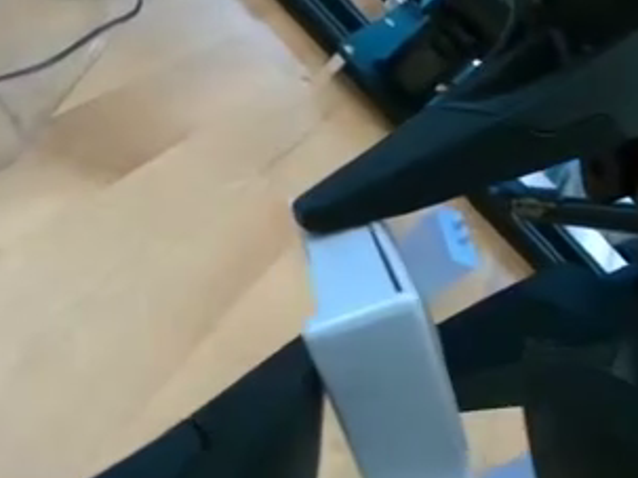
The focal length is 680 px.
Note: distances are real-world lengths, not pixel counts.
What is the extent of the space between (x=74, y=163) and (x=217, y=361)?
12.8 cm

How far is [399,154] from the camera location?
0.392 ft

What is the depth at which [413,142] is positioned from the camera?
12.0 centimetres

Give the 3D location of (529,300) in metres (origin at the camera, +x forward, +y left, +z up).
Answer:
(0.155, -0.049, -0.014)

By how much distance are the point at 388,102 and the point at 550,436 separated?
51.7 centimetres

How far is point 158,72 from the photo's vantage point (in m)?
0.448

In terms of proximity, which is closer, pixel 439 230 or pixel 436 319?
pixel 439 230

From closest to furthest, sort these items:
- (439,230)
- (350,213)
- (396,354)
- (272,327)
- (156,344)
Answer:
(396,354) → (350,213) → (156,344) → (272,327) → (439,230)

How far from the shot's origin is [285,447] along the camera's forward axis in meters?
0.076

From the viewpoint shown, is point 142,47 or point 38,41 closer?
point 38,41

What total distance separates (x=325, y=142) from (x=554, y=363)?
1.443ft

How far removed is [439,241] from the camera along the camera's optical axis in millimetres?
445

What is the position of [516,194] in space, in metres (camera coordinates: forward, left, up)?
(0.596, -0.176, 0.039)

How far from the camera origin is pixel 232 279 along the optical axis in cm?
38.8

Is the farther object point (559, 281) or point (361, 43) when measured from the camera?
point (361, 43)

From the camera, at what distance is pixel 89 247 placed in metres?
0.343

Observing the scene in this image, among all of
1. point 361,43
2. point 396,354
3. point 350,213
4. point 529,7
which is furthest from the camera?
point 361,43

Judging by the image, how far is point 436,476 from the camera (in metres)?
0.102

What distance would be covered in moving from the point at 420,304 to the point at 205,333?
276 millimetres

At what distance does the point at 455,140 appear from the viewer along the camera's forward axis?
0.380ft

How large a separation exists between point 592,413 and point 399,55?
53.2 centimetres

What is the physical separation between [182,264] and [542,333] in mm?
263

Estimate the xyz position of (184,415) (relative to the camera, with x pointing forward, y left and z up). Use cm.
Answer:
(32.3, 6.3, -8.3)
